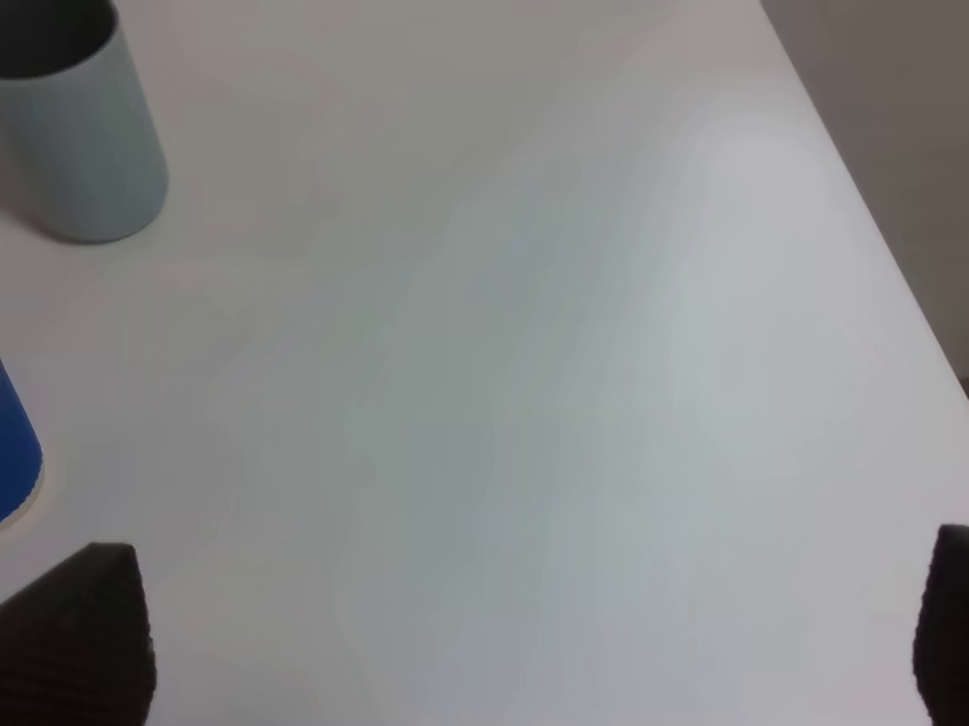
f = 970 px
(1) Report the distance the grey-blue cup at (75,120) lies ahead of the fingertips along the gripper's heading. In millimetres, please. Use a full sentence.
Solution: Moving straight along its axis, the tool tip reaches the level of the grey-blue cup at (75,120) after 333 mm.
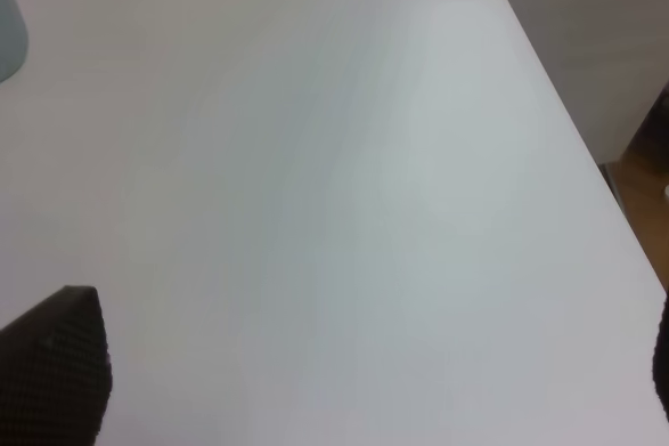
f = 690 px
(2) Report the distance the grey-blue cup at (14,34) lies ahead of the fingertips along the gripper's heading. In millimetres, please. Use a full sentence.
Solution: Moving straight along its axis, the tool tip reaches the level of the grey-blue cup at (14,34) after 359 mm.
